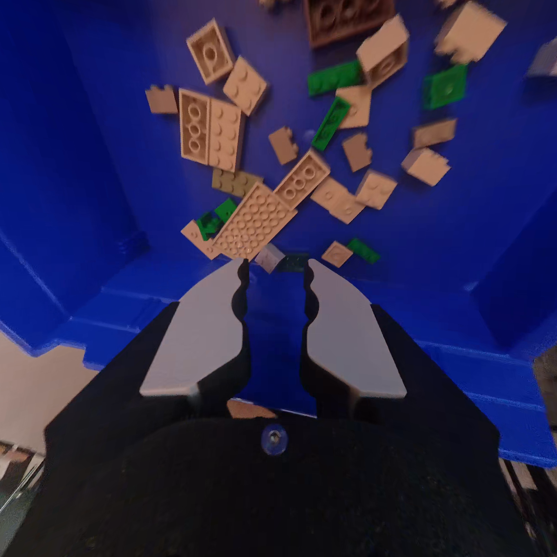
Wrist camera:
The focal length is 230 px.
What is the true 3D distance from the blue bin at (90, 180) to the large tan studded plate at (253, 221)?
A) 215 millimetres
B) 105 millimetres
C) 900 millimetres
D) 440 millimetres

B

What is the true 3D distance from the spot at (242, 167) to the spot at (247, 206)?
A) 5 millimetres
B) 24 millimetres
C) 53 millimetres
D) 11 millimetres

B

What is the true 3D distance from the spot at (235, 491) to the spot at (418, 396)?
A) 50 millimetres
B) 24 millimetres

A

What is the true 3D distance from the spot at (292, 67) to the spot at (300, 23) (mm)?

15 millimetres

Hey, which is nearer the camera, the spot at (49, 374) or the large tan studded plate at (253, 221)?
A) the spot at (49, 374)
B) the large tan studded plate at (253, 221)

B

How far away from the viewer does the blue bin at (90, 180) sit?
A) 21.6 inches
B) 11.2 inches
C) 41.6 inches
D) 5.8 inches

D

